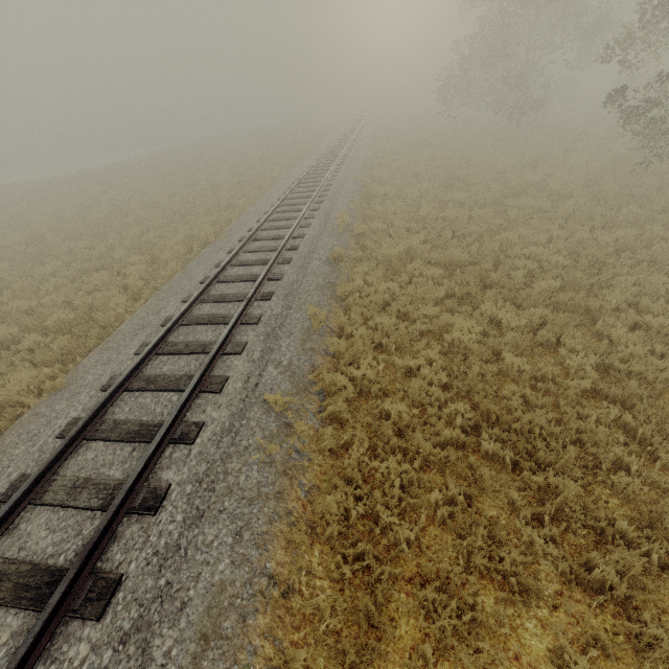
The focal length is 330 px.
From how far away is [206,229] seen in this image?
12.9 m

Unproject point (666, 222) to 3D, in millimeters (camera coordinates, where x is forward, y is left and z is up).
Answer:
(10633, -10550, 3572)

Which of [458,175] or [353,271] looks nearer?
[353,271]

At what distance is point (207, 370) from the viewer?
6.51 m

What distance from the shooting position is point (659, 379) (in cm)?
544

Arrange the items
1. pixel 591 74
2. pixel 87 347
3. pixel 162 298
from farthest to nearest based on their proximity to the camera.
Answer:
1. pixel 591 74
2. pixel 162 298
3. pixel 87 347

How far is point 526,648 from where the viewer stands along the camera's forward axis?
3.53 metres

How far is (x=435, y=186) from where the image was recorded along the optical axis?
1712 centimetres

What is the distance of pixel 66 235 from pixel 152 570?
57.1ft

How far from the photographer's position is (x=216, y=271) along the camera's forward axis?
9938 millimetres

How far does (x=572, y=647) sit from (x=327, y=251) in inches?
402

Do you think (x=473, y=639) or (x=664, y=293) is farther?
(x=664, y=293)

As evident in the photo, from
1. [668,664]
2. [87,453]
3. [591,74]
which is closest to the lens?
[668,664]

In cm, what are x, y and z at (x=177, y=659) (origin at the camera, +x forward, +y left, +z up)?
(334, 157, -324)

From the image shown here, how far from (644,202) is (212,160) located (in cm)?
3279

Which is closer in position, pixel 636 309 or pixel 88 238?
pixel 636 309

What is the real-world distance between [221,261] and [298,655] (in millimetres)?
9986

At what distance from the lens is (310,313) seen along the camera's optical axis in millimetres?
7461

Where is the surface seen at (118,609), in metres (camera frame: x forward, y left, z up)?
(3.59, 2.32, -2.96)

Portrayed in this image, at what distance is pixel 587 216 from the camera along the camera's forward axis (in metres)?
11.6

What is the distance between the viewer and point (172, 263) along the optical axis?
453 inches

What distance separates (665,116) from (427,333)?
1409cm
